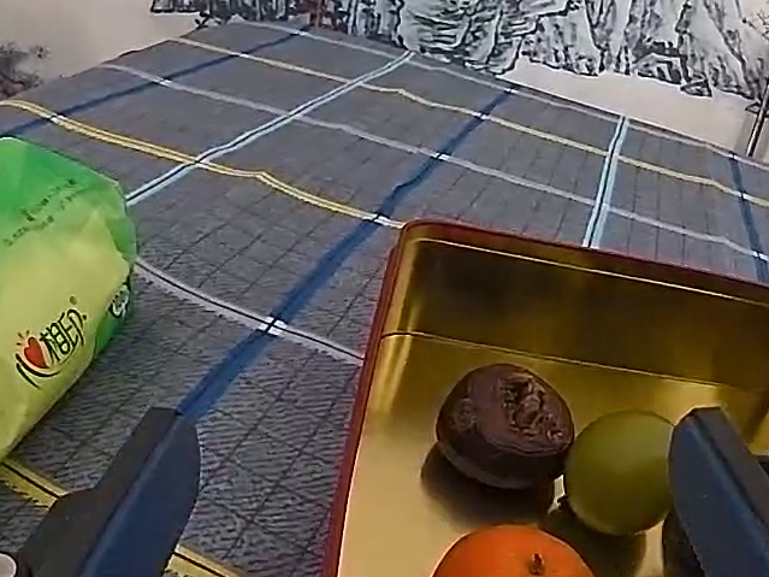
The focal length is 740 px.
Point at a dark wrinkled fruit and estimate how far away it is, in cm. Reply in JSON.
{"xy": [503, 427], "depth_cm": 20.5}
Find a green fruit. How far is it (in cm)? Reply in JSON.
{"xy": [617, 465], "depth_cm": 18.8}
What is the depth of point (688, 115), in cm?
75.8
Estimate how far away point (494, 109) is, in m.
0.581
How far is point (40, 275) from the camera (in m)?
0.189
